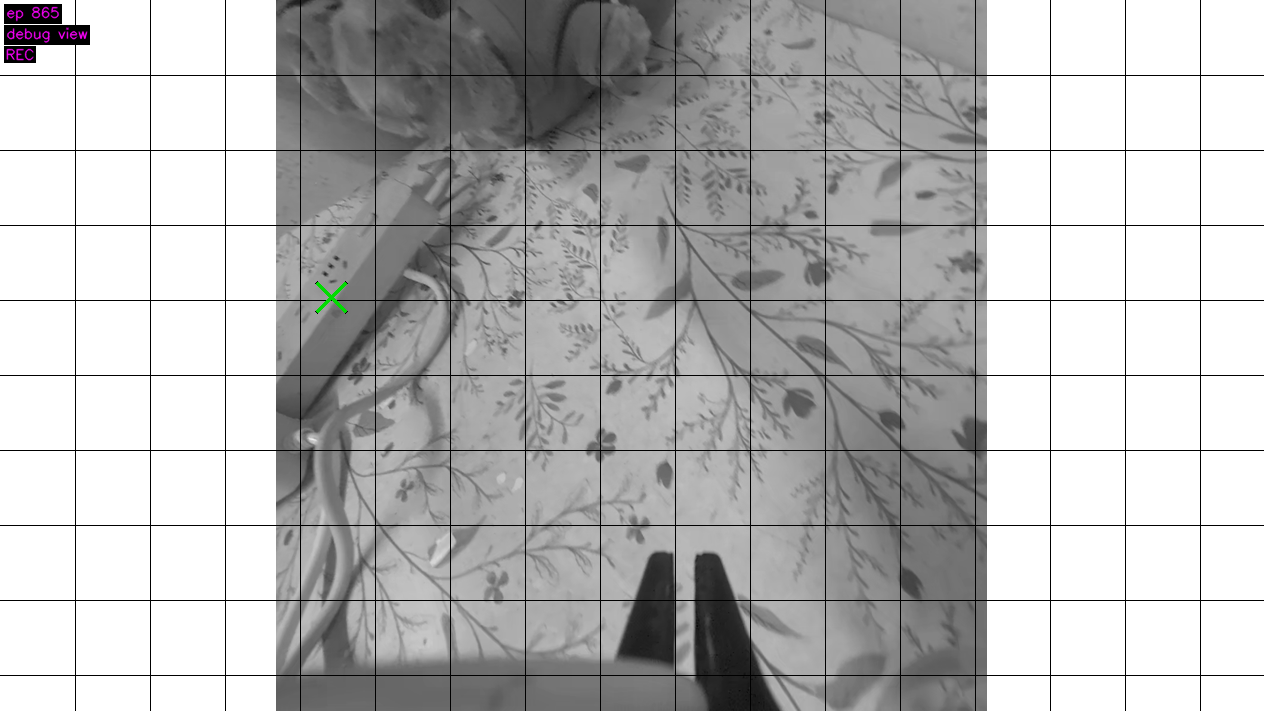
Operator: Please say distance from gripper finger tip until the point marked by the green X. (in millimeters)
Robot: 317 millimetres in a straight line.
